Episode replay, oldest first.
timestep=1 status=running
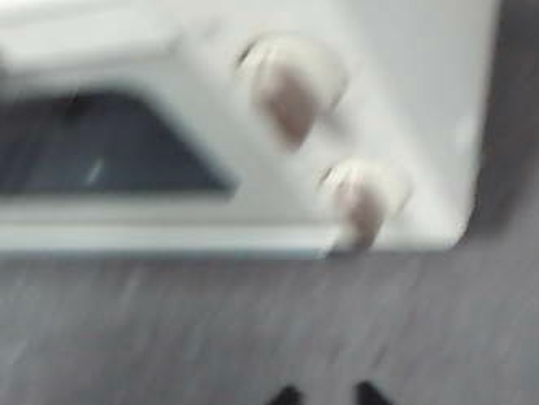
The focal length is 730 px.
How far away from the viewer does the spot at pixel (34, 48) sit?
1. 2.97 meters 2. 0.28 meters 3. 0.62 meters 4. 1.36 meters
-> 2
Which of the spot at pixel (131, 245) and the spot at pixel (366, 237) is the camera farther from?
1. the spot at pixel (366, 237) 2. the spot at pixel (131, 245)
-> 2
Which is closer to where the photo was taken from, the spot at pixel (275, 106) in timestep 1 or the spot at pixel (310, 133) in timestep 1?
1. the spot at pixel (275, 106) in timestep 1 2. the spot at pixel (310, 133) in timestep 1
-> 1
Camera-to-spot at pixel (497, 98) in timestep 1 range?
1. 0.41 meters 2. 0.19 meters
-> 1
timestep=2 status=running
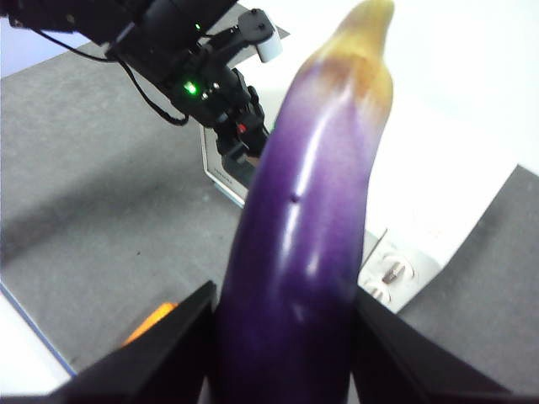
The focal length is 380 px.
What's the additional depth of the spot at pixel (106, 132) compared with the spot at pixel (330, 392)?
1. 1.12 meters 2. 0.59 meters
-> 2
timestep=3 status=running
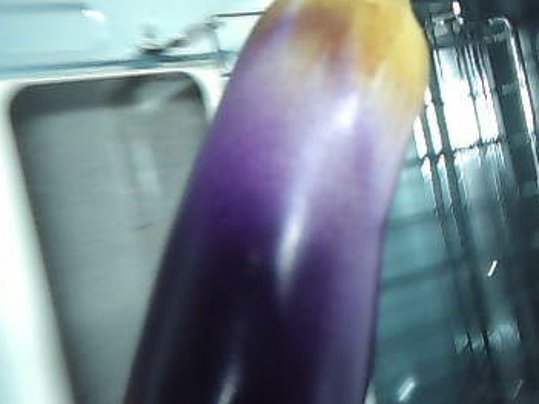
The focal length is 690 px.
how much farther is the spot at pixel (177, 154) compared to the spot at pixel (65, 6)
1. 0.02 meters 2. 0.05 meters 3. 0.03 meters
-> 2
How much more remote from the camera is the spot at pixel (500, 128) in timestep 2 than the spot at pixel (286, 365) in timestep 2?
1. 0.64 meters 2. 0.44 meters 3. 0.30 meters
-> 1
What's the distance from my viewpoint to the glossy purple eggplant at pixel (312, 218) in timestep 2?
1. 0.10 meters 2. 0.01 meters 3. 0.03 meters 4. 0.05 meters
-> 1
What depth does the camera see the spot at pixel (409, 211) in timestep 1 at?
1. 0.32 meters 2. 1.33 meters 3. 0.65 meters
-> 1
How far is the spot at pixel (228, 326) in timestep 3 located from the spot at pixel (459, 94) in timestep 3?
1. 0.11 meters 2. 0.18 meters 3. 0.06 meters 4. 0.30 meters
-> 4
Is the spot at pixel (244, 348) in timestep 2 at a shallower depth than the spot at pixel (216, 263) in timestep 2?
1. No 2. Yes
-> 2
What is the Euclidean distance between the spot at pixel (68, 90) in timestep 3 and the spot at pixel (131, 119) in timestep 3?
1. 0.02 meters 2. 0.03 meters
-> 2
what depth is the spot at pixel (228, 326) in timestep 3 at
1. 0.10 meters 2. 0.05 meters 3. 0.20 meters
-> 1
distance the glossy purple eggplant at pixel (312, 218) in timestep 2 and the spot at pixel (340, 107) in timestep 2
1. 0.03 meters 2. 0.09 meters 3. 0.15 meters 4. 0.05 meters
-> 1
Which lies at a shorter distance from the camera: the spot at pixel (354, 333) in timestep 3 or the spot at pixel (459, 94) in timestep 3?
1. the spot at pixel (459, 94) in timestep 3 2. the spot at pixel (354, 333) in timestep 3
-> 2
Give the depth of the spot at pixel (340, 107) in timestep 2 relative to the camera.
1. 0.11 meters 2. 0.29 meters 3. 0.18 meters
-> 1
